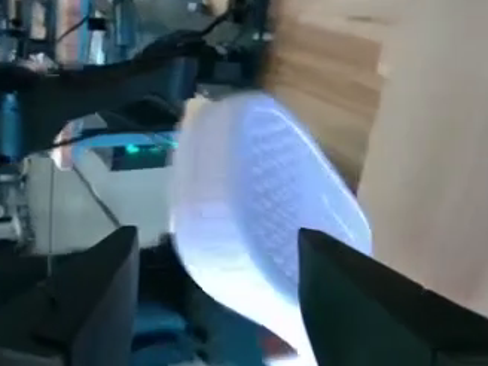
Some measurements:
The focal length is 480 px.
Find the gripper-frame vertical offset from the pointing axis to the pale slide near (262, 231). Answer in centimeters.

down 2.2

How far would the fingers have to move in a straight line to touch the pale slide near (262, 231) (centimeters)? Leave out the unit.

5.9

